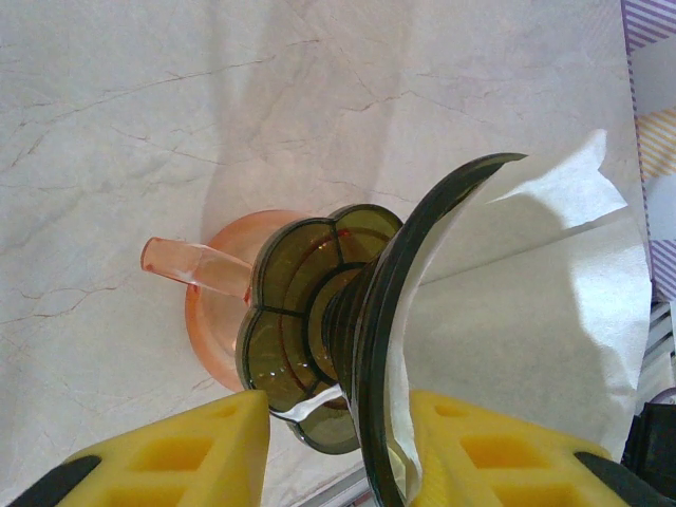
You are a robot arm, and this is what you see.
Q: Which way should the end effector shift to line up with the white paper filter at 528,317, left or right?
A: right
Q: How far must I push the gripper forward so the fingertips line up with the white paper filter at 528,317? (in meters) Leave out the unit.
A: 0.038
